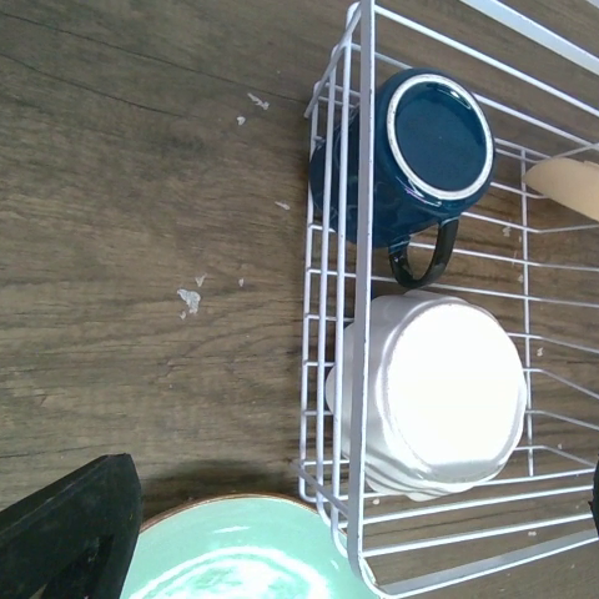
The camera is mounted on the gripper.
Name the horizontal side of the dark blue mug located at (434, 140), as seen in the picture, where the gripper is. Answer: left
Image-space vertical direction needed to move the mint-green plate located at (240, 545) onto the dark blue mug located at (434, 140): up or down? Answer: up
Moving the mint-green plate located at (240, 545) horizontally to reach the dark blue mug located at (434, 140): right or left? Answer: right
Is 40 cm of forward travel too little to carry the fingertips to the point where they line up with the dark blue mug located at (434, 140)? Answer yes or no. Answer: No.
